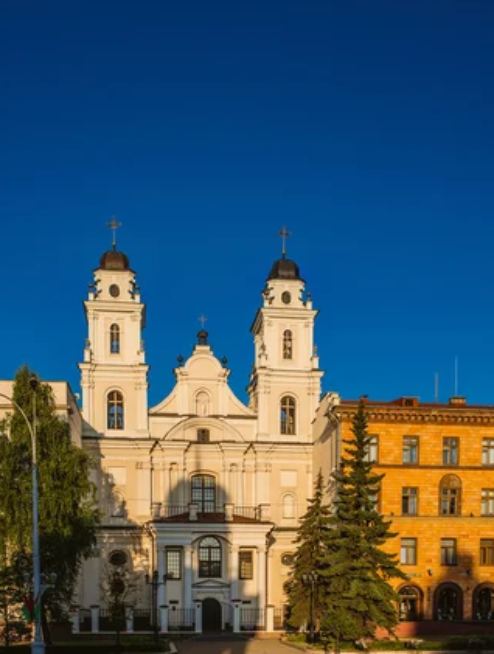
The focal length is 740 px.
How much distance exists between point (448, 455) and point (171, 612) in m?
21.6

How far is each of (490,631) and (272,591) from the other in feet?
54.9

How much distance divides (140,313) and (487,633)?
32875 mm

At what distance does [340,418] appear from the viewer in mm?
50415

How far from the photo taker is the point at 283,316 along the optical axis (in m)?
59.7

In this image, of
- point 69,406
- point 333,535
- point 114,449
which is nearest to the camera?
point 333,535

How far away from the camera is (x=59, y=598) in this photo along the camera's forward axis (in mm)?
39005

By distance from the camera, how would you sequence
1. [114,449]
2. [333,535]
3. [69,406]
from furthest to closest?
[114,449], [69,406], [333,535]

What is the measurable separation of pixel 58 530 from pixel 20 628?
5.66 m

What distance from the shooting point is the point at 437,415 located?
50.1 m

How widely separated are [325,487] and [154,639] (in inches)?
764

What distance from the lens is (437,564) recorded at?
48424 mm

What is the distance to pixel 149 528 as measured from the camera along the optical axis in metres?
53.8

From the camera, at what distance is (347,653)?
35049 mm

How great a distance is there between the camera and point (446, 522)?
49018mm

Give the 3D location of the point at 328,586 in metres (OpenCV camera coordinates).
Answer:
(4.40, 14.05, 40.23)

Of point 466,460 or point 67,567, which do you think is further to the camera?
point 466,460

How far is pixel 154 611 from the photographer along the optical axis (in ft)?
168

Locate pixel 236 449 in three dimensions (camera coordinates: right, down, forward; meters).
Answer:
(-0.80, 9.61, 57.95)

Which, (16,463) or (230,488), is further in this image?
(230,488)

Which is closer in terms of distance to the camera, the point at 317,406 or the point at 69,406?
the point at 69,406

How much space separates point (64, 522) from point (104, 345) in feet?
68.5

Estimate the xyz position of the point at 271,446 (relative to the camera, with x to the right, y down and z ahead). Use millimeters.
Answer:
(1868, 9395, 58238)
